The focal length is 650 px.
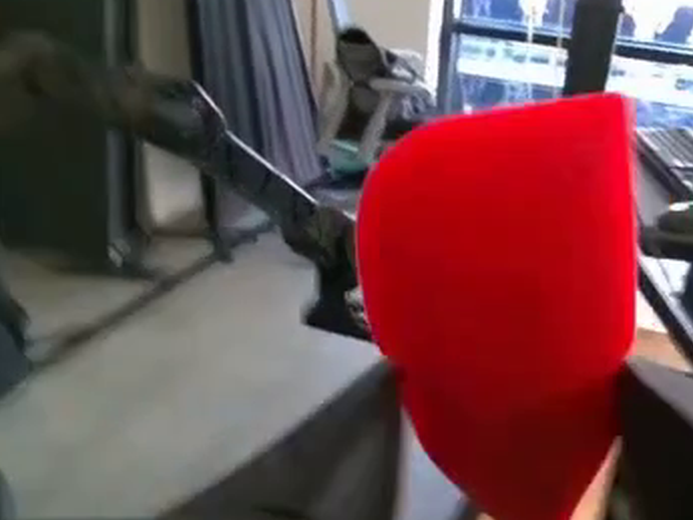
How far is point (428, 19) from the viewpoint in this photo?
131.61 inches

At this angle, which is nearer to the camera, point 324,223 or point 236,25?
point 324,223

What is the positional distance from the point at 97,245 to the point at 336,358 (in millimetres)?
1148

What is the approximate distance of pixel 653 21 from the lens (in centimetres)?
303.8

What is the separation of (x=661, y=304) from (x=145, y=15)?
246.3 centimetres

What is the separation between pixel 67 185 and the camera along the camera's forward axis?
8.704 ft

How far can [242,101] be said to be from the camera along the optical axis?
114.36 inches

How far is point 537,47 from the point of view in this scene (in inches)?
129.48

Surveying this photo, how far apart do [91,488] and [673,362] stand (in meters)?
1.41

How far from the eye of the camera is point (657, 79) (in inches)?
124.04

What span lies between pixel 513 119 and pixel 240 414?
6.196 feet

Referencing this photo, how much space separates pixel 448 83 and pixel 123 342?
2216 millimetres

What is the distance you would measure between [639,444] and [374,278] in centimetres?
4.6

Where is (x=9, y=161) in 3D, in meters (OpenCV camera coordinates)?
(-1.238, -0.366, 2.657)

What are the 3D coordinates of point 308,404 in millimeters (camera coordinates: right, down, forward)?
(-103, 421, 1935)

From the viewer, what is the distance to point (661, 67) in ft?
10.24

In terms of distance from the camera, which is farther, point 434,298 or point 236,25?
point 236,25

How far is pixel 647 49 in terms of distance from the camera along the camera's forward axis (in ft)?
10.14

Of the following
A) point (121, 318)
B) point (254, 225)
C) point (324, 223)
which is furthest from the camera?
point (254, 225)

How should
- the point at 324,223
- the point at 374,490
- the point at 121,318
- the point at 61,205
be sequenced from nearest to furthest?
the point at 374,490
the point at 324,223
the point at 121,318
the point at 61,205

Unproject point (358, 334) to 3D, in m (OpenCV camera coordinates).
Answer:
(0.017, 0.089, 0.785)

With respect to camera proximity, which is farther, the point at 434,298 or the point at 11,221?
the point at 11,221

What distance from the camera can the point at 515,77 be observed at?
339.5 centimetres
